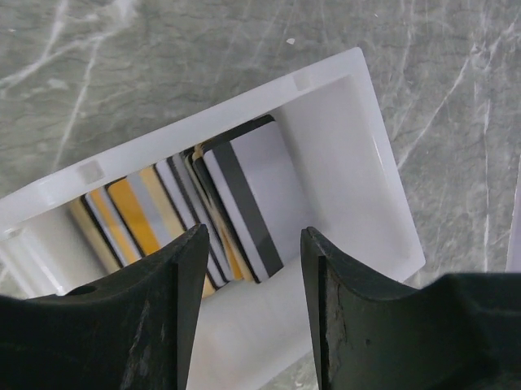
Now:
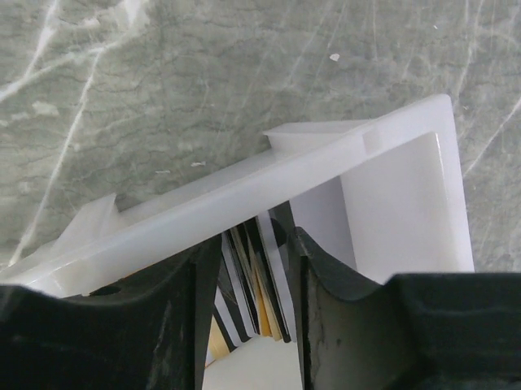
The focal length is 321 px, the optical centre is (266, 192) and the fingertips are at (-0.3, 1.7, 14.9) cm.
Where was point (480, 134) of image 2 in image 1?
[427, 105]
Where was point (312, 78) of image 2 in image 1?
[272, 58]
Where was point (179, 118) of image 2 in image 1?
[164, 91]
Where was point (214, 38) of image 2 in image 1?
[189, 27]
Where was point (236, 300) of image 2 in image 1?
[213, 251]
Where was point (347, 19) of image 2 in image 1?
[299, 10]
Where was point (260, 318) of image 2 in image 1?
[232, 264]
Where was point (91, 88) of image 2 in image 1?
[93, 67]
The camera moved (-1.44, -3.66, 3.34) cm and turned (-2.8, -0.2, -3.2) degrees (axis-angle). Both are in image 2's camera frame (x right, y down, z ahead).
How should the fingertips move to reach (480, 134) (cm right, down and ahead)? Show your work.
Match in image 1: (427, 105)
Lens distortion: small
Without the rotation = (427, 105) rotated by (2.8, 0.2, 3.2) degrees = (436, 97)
Shift in x = 436 - 480 = -44 px
Pixels from centre = 436 - 266 = 170 px
Depth = (focal length × move right - pixels from centre × move ahead) / shift = (321 × (-1.44) - 170 × 3.34) / (-44) = (-462.24 - 567.8) / (-44) = -1030.04 / (-44) = 23.4 cm
Right of the camera ≈ 15.8 cm
Down from the camera ≈ -4.3 cm
From the fingertips = (right, down, depth) - fingertips = (15.8, -4.3, 23.4) - (-0.3, 1.7, 14.9) = (16.1, -6.0, 8.5) cm
Between the fingers? no
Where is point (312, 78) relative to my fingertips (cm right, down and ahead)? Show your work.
Match in image 1: (272, 58)
Lens distortion: small
Without the rotation = (272, 58) rotated by (2.8, 0.2, 3.2) degrees = (281, 40)
Shift in y = 40 - 78 = -38 px
Pixels from centre = 40 - 192 = -152 px
Depth = (focal length × move down - pixels from centre × move ahead) / shift = (321 × (-3.66) - (-152) × 3.34) / (-38) = (-1174.86 - (-507.68)) / (-38) = -667.18 / (-38) = 17.6 cm
Right of the camera = (x - centre x) × depth / focal length = (312 - 266) × 17.6 / 321 = 2.5 cm
Down from the camera = (y - centre y) × depth / focal length = (78 - 192) × 17.6 / 321 = -6.3 cm
From the fingertips = (right, down, depth) - fingertips = (2.5, -6.3, 17.6) - (-0.3, 1.7, 14.9) = (2.8, -8.0, 2.7) cm
Between the fingers? no
